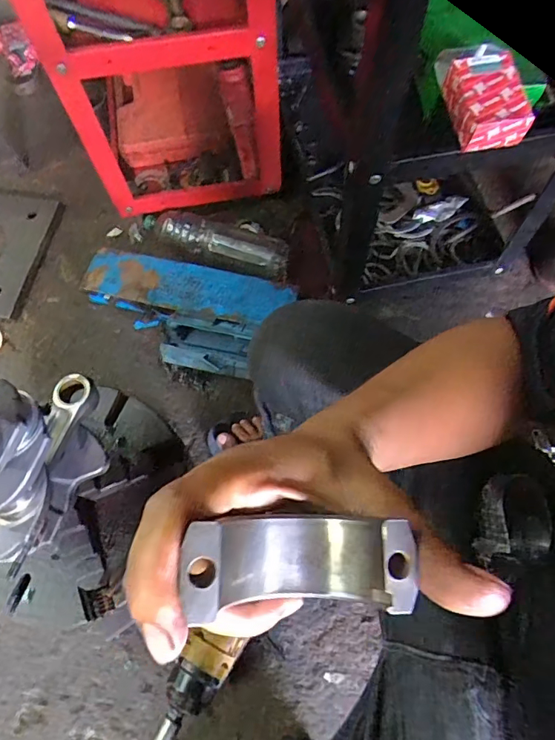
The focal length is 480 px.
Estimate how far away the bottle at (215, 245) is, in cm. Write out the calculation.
Opposite edges: (157, 218), (287, 263)
True size ≈ 27.8 cm
Apparent size = √((287 − 157)² + (263 − 218)²) = 138 px
Distance = focal length × true size ÷ apparent size = 480 × 27.8 ÷ 138 = 96.7 cm
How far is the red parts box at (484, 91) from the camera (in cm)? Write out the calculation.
Opposite edges: (467, 49), (501, 148)
True size ≈ 13.7 cm
Apparent size = √((501 − 467)² + (148 − 49)²) = 105 px
Distance = focal length × true size ÷ apparent size = 480 × 13.7 ÷ 105 = 62.6 cm
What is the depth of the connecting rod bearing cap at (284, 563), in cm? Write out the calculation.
Opposite edges: (178, 573), (417, 557)
True size ≈ 8.3 cm
Apparent size = √((417 − 178)² + (573 − 557)²) = 240 px
Distance = focal length × true size ÷ apparent size = 480 × 8.3 ÷ 240 = 16.6 cm
